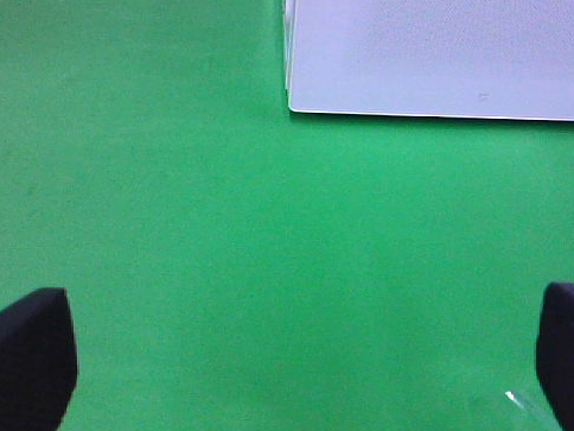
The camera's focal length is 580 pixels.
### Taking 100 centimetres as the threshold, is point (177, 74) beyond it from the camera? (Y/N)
N

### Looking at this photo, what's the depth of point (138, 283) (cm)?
39.3 centimetres

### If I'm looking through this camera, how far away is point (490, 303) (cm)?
39.0 centimetres

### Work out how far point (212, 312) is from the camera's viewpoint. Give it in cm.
38.1 centimetres

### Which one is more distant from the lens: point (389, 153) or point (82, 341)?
point (389, 153)

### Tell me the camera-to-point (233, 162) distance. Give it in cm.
46.6 centimetres

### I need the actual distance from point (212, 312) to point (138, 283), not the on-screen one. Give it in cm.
5.5 centimetres

